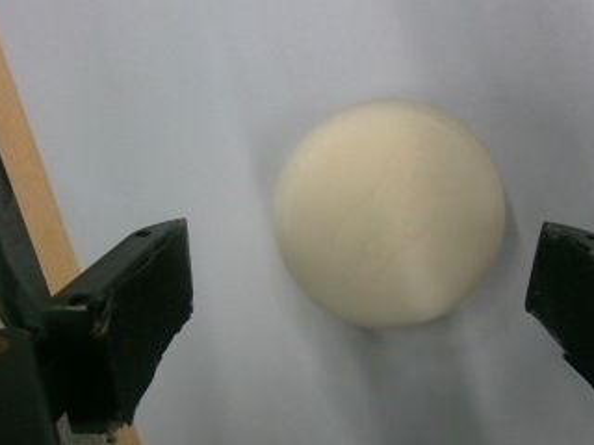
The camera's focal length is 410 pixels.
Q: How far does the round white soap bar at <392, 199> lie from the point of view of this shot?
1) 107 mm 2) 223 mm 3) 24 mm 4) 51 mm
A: 1
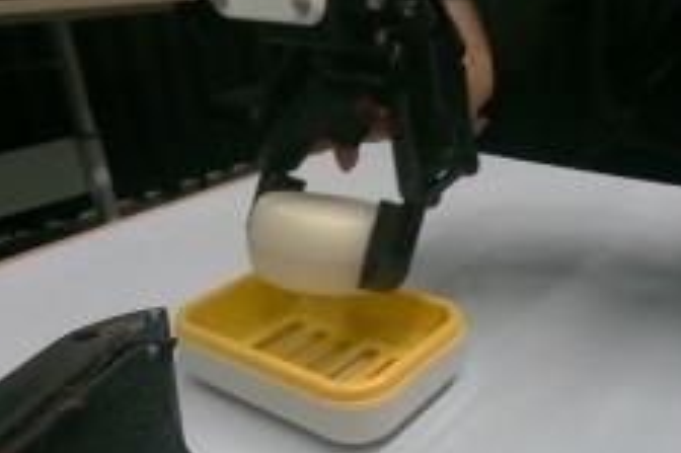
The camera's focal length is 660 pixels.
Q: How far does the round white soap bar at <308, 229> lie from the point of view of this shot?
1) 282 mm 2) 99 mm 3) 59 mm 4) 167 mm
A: 1
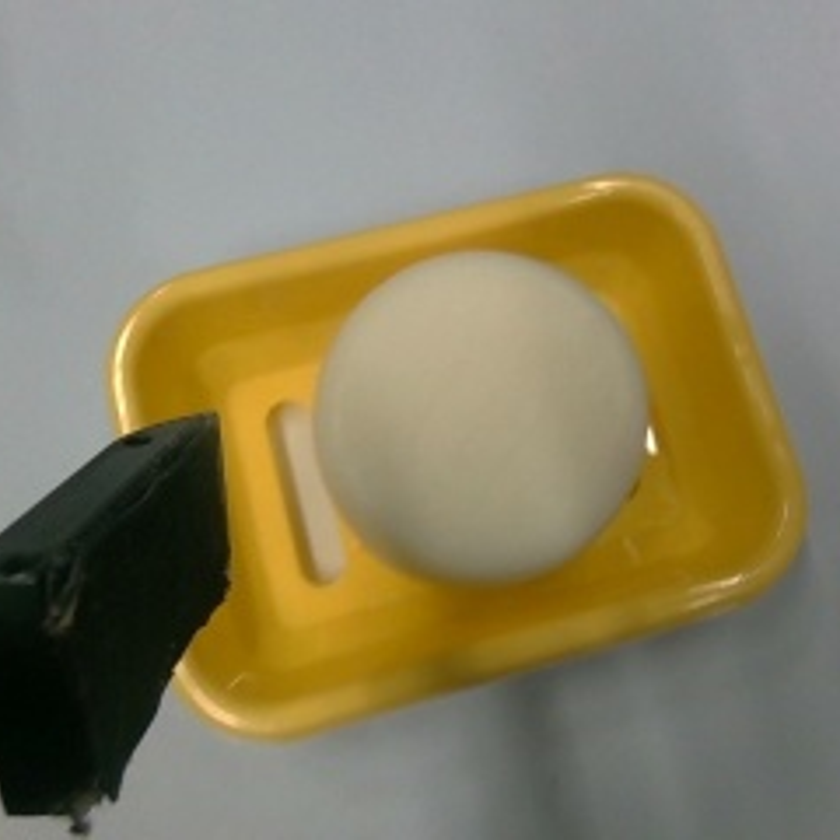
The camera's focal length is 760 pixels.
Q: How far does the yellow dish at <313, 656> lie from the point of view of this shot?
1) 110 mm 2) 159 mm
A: 2
